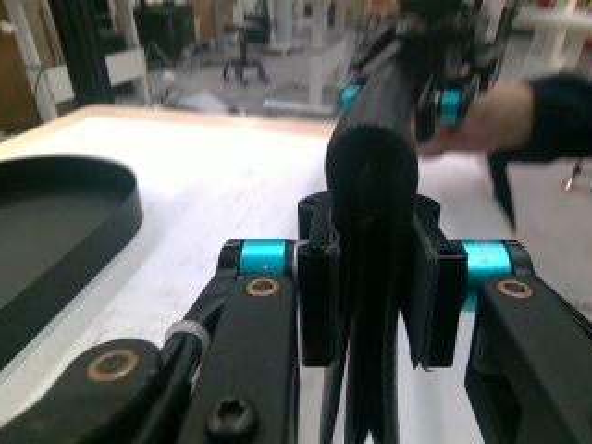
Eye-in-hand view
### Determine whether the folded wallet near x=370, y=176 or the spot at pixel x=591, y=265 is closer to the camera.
folded wallet near x=370, y=176

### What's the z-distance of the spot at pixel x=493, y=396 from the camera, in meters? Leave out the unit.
0.071

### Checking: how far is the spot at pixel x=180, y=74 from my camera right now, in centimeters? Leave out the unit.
341.3

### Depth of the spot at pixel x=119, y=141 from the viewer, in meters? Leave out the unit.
0.484

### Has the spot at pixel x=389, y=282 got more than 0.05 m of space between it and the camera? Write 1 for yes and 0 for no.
1

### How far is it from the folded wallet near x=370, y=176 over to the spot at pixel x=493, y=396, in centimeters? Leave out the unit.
4.8

